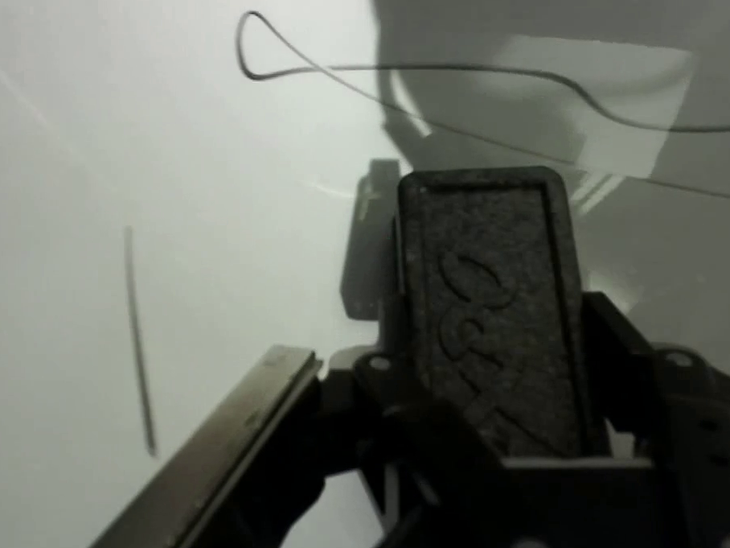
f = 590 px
Query: Which of the surface at (625, 484) or the duster @ (486, 246) is the shorter distance from the camera?
Result: the surface at (625, 484)
Query: For this image, determine the depth of the surface at (205, 424). Round it.
Result: 0.10 m
Query: Which of the surface at (481, 418) and the surface at (596, 473) is at the greater distance from the camera?
Result: the surface at (481, 418)
